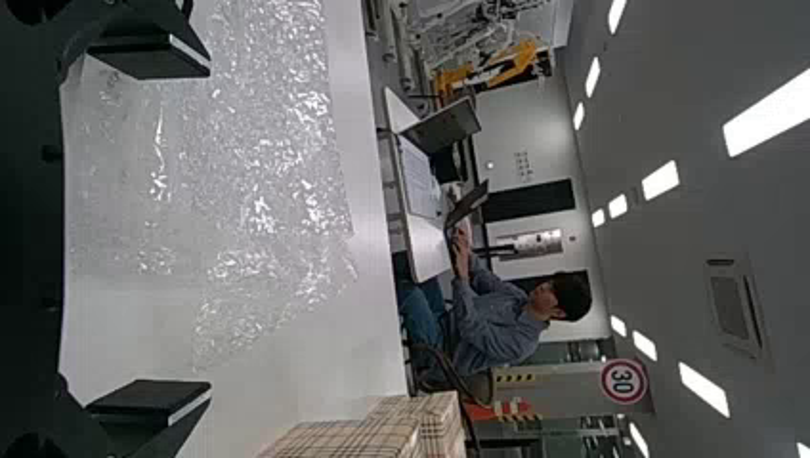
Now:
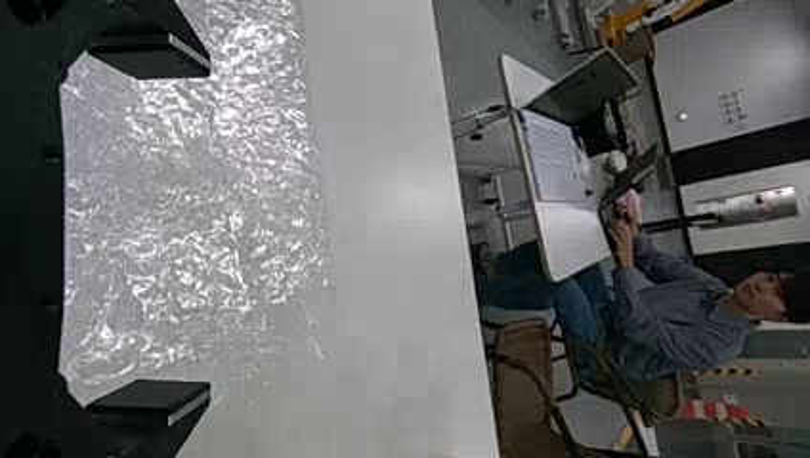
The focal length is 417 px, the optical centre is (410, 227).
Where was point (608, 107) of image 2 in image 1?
[456, 146]
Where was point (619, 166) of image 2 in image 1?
[457, 196]
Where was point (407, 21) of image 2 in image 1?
[351, 44]
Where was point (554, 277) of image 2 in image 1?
[419, 279]
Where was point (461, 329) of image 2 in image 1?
[387, 296]
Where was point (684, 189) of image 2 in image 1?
[489, 226]
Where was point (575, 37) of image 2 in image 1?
[416, 83]
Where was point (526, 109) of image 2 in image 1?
[401, 135]
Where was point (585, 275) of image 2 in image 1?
[427, 287]
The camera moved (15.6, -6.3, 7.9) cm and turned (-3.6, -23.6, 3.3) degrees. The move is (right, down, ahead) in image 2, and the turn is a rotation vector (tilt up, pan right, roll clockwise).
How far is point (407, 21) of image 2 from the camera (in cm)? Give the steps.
In image 1: (351, 44)
Lens distortion: small
Without the rotation = (351, 44) rotated by (3.6, 23.6, -3.3) degrees = (515, 6)
Parallax in x = 515 - 407 = 108 px
Pixels from centre = 515 - 410 = 105 px
Depth = (focal length × move right - pixels from centre × move ahead) / parallax = (417 × 15.6 - 105 × 7.9) / 108 = (6505.2 - 829.5) / 108 = 5675.7 / 108 = 52.6 cm
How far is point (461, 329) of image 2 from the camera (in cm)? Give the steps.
In image 1: (387, 296)
Lens distortion: small
Without the rotation = (387, 296) rotated by (3.6, 23.6, -3.3) degrees = (568, 269)
Parallax in x = 568 - 461 = 107 px
Pixels from centre = 568 - 410 = 158 px
Depth = (focal length × move right - pixels from centre × move ahead) / parallax = (417 × 15.6 - 158 × 7.9) / 107 = (6505.2 - 1248.2) / 107 = 5257 / 107 = 49.1 cm
